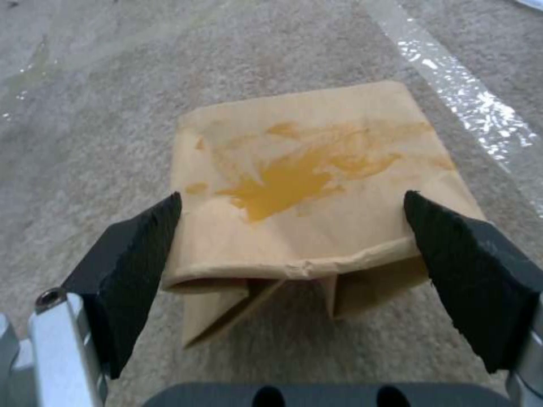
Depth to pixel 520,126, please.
About 21.9cm.
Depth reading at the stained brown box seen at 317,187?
About 12.1cm.
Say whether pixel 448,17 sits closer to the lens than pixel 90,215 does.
No.
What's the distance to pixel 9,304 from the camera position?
About 20.7cm.
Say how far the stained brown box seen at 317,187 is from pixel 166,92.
About 28.0cm.
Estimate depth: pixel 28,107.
About 38.4cm.
